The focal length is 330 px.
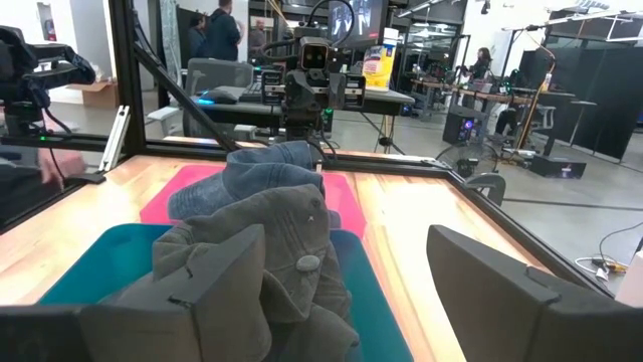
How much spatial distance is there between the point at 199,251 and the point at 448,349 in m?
0.28

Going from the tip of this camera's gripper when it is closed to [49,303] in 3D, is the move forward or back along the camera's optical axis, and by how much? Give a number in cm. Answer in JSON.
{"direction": "forward", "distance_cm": 13.1}

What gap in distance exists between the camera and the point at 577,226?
9.069 feet

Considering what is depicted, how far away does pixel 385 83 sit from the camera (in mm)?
1220

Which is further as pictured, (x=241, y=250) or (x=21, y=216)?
(x=21, y=216)

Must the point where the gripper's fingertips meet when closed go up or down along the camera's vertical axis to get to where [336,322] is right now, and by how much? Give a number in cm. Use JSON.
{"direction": "down", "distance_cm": 7.9}

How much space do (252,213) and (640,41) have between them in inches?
220.85

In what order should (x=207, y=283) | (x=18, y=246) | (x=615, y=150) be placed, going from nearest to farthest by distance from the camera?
(x=207, y=283), (x=18, y=246), (x=615, y=150)

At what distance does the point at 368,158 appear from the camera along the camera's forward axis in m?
0.85

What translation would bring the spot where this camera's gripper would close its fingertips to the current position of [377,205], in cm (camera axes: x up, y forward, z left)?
(-2.5, 51.6, -10.0)

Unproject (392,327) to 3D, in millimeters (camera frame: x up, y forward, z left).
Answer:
(-118, 265, -59)

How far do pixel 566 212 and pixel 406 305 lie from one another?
346.7 centimetres

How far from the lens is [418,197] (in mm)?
683

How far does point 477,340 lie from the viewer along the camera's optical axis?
80 millimetres

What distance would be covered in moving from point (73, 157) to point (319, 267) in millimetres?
745

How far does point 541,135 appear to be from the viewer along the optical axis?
4.39 m

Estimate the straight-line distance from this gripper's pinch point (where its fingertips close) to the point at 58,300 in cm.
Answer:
26.3

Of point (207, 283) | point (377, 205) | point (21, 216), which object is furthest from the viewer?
point (377, 205)

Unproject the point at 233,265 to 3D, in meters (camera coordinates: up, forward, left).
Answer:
(-0.019, 0.076, 0.020)

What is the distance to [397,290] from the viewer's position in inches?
16.17

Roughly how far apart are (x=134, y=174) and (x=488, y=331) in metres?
0.70

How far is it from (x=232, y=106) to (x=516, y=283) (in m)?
1.14

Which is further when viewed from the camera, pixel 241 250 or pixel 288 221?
pixel 288 221

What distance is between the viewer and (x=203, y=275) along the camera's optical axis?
6.9cm

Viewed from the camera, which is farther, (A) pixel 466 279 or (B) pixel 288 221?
(B) pixel 288 221

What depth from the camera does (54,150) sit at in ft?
2.50

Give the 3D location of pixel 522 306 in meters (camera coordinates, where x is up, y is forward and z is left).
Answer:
(-0.025, 0.065, -0.041)
